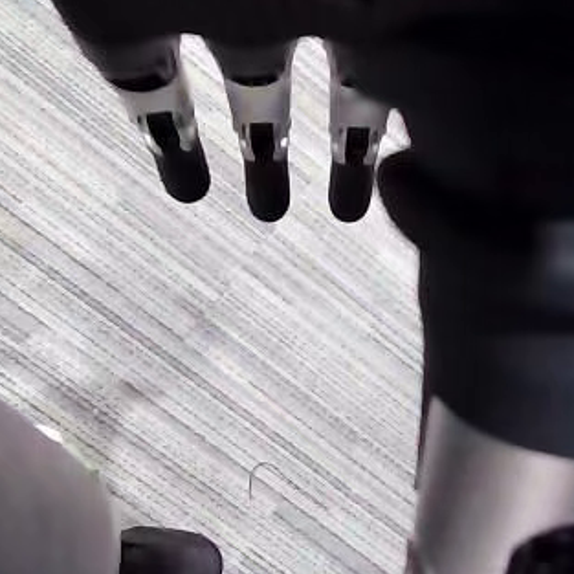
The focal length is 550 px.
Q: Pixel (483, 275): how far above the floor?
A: 53.9cm
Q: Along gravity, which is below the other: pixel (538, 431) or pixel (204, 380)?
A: pixel (204, 380)
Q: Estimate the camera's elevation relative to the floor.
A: 58.9cm
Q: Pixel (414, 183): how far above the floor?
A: 53.6cm
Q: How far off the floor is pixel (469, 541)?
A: 51.3cm
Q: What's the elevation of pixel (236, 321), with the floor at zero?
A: 0.0cm
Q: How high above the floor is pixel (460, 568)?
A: 50.8cm
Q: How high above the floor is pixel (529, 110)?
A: 55.3cm
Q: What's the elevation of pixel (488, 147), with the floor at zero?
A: 54.7cm
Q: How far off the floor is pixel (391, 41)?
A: 54.6cm
